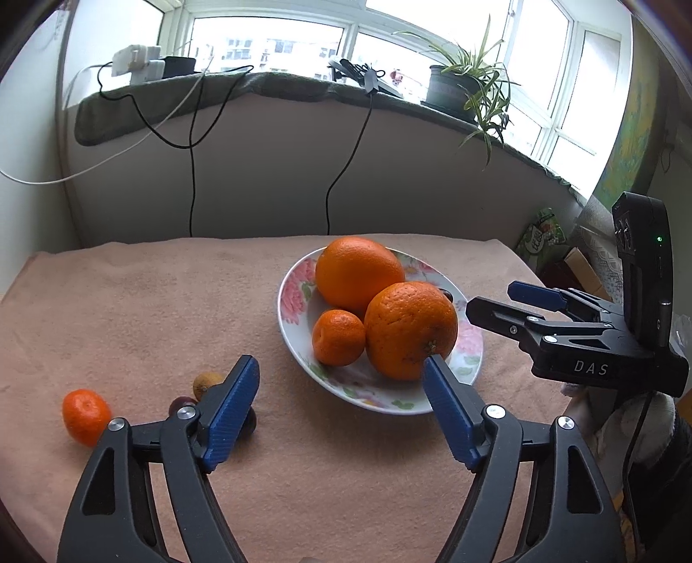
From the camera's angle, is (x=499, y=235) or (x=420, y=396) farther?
(x=499, y=235)

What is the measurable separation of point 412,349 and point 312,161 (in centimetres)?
34.6

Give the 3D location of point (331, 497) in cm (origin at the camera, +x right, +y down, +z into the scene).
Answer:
(-0.6, 12.7, 12.5)

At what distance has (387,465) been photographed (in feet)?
0.482

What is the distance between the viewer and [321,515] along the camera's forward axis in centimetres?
11.5

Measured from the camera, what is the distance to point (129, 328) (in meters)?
0.174

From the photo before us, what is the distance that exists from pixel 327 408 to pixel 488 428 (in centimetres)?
12.8

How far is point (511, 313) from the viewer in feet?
0.449

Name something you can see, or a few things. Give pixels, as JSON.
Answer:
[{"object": "small orange mandarin", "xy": [85, 416]}]

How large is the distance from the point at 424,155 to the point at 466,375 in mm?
419

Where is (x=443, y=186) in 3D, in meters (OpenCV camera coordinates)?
(0.216, -0.215, 0.506)

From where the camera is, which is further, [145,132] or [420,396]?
[145,132]

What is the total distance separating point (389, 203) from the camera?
49.4 centimetres

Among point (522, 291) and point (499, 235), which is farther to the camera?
point (499, 235)

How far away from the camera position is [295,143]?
362 millimetres

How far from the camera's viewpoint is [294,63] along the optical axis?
83.4 cm

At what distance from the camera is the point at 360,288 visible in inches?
7.92

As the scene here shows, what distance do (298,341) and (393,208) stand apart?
40.3 centimetres
